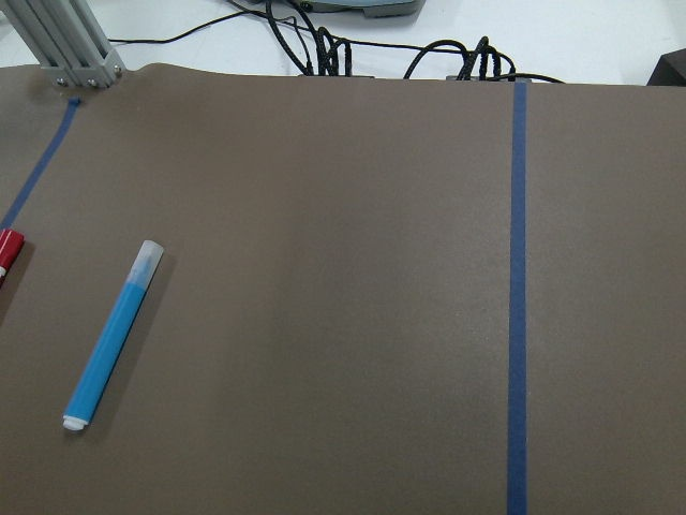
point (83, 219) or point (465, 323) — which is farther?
point (83, 219)

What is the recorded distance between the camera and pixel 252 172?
405 millimetres

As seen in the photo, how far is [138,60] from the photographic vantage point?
0.675m

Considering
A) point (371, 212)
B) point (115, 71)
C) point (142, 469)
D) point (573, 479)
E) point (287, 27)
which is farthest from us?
point (287, 27)

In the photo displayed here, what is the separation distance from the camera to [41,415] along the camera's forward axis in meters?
0.317

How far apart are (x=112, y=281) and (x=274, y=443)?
0.174 m

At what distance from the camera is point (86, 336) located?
0.343 metres

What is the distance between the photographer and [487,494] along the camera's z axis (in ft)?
0.882

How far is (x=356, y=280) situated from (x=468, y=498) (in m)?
0.150

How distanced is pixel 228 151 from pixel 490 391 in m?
0.279

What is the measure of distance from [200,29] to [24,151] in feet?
1.138

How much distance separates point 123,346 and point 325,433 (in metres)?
0.152

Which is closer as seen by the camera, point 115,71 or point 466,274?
point 466,274

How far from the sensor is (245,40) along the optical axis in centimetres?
67.1

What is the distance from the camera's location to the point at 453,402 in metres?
0.296

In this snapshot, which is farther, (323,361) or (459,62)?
(459,62)

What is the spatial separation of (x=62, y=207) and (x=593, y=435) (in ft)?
1.371

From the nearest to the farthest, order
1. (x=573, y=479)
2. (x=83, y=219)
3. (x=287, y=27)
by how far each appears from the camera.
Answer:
1. (x=573, y=479)
2. (x=83, y=219)
3. (x=287, y=27)

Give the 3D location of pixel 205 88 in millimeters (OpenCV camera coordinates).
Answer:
(-129, -156, 462)

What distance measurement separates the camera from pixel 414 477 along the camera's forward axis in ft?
0.909

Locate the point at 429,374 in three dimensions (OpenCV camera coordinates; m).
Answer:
(0.053, 0.074, 0.306)

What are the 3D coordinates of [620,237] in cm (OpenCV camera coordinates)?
(19.0, -1.2, 34.0)

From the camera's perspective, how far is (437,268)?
343 mm
